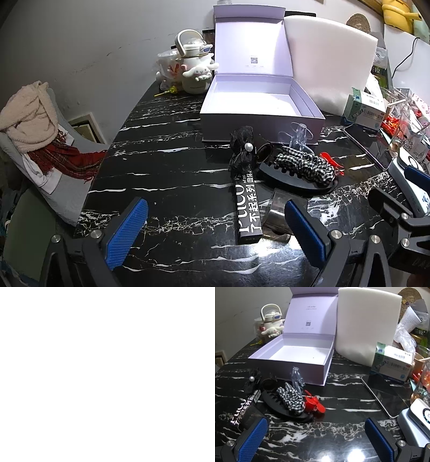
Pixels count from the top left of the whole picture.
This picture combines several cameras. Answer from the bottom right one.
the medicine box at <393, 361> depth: 28.3 centimeters
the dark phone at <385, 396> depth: 25.5 centimeters
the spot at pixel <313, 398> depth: 21.5 centimeters
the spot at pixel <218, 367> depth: 73.4 centimeters
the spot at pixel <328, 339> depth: 44.0 centimeters
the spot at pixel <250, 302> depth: 57.8 centimeters
